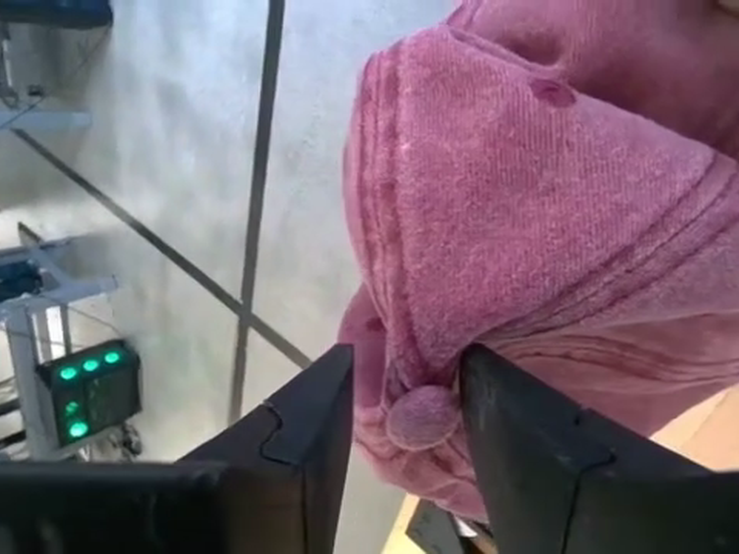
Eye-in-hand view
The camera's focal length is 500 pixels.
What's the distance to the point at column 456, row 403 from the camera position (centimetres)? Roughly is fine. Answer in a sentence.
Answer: The camera sees the point at column 456, row 403 at a depth of 11 cm.
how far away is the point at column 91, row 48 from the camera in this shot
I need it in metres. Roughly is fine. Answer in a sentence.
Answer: From the lens, the point at column 91, row 48 is about 2.45 m away.
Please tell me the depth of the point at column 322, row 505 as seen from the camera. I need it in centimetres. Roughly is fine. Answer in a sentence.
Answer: Relative to the camera, the point at column 322, row 505 sits at a depth of 7 cm.
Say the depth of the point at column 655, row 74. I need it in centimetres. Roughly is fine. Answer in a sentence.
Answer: The point at column 655, row 74 has a depth from the camera of 11 cm.
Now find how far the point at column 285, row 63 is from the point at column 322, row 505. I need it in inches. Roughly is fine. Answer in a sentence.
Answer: Taking depth into account, the point at column 322, row 505 and the point at column 285, row 63 are 68 in apart.
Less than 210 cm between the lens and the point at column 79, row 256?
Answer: No.
